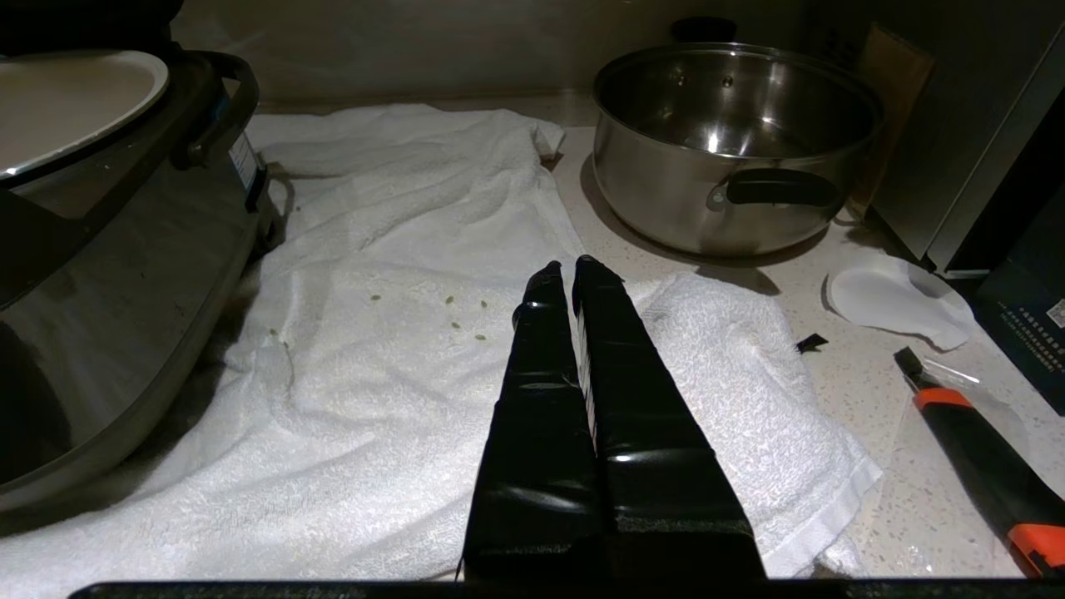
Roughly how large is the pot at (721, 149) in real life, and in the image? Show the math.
True size ≈ 22.2 cm
Opposite edges: (594, 146), (865, 153)
Size in pixels = √((865 - 594)² + (153 - 146)²) = 271 px
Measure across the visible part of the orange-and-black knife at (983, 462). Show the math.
True size ≈ 3.6 cm
Opposite edges: (961, 479), (1009, 443)
Size in pixels = √((1009 - 961)² + (479 - 443)²) = 60 px
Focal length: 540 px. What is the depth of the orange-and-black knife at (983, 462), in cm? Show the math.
Depth = focal length × true size / size in pixels = 540 × 3.6 / 60 = 32.4 cm
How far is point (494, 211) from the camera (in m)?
0.54
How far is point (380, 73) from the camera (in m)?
0.68
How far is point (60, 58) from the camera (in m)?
0.42
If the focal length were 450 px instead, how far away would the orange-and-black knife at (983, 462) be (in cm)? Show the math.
Depth = focal length × true size / size in pixels = 450 × 3.6 / 60 = 27.0 cm
